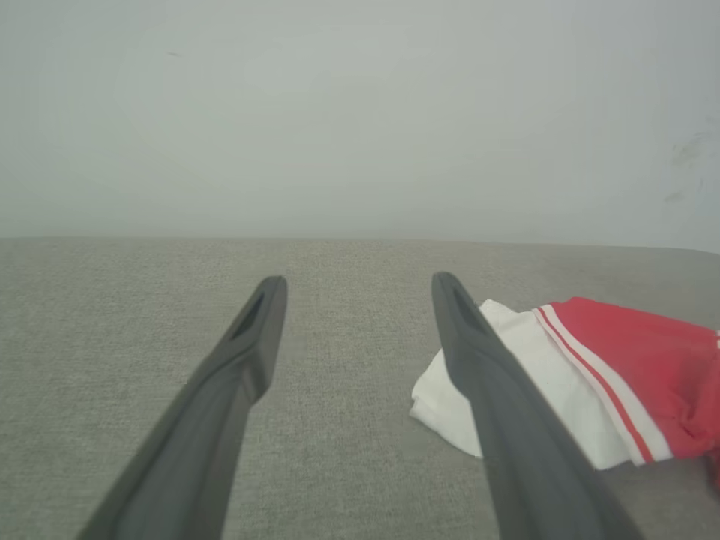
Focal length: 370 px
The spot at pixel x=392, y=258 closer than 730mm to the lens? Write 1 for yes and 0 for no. 1
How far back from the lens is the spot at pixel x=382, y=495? 177mm.
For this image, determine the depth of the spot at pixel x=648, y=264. 428mm.
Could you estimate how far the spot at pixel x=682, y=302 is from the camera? 352mm.
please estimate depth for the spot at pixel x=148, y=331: 256mm.
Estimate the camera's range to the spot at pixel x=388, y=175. 555mm.
